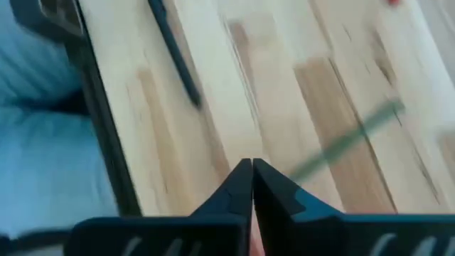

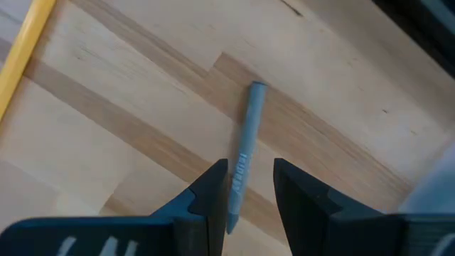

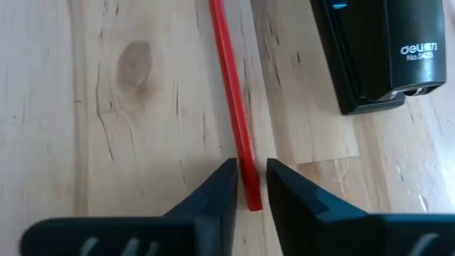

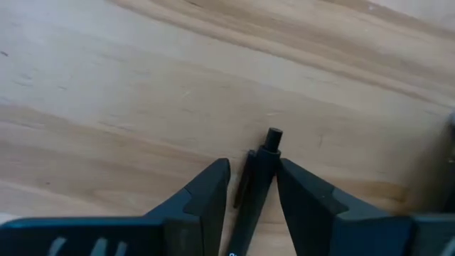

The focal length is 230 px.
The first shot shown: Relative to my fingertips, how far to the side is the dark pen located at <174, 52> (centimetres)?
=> To be in line with the dark pen located at <174, 52>, the fingertips should slide 6.6 cm to the left.
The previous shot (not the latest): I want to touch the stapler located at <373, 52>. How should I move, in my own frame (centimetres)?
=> The end effector reaches the stapler located at <373, 52> with its fingertips after moving 5.1 cm to the right, 5.1 cm up and 0.8 cm forward.
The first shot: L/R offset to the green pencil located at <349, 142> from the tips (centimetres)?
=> With respect to the gripper tips, the lateral displacement of the green pencil located at <349, 142> is 9.6 cm to the right.
